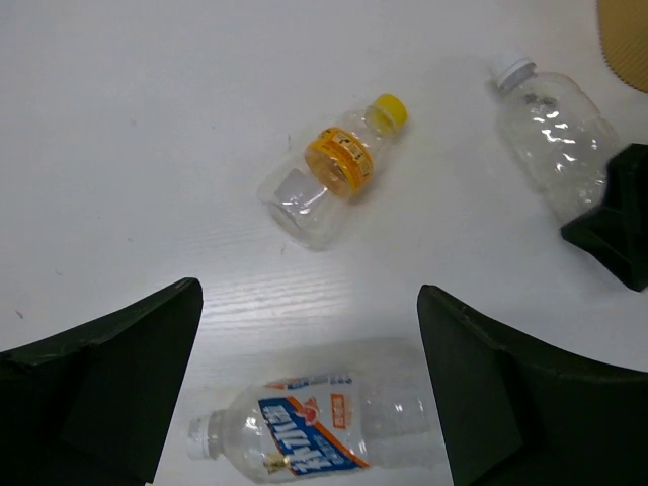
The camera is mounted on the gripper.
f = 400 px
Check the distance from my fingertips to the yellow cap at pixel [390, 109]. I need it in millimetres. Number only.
237
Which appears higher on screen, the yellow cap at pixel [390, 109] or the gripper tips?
the yellow cap at pixel [390, 109]
